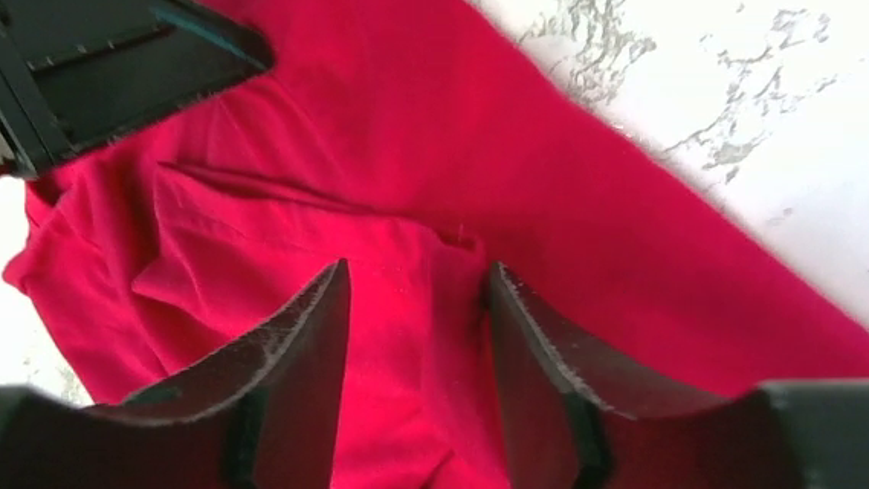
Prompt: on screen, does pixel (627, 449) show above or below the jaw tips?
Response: below

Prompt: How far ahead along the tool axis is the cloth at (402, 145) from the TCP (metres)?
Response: about 0.050 metres

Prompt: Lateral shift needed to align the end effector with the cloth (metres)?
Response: left by 0.005 metres

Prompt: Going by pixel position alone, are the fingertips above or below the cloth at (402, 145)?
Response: below

